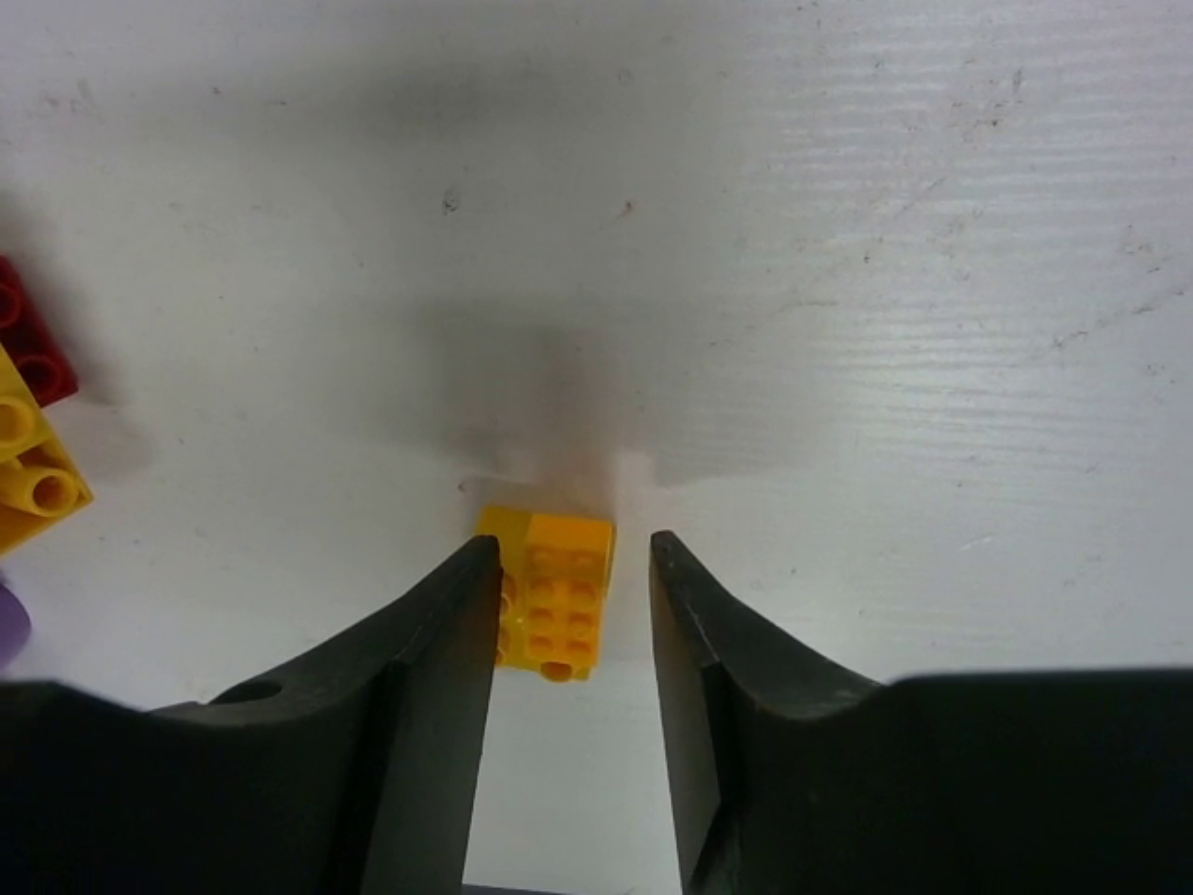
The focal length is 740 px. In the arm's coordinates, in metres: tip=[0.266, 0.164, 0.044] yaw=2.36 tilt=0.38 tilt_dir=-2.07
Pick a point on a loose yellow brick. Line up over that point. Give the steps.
Loose yellow brick: pixel (550, 592)
Spot straight below the gripper: (588, 489)
Error right in the image ~ -0.005 m
Error up in the image ~ -0.012 m
Image right, in the arm's axes = (cos(yaw), sin(yaw)) = (cos(2.36), sin(2.36)) = (-0.710, 0.704)
Image up, in the arm's axes = (-sin(yaw), cos(yaw)) = (-0.704, -0.710)
Move = error right * image right + error up * image up = -0.005 * (-0.710, 0.704) + (-0.012) * (-0.704, -0.710) = (0.012, 0.005) m
Goal = tip + move = (0.266, 0.164) + (0.012, 0.005) = (0.278, 0.169) m
Length of the move = sqrt(0.012**2 + 0.005**2) = 0.013 m
Already lined up (within 0.02 m)? 0.013 < 0.02, so yes
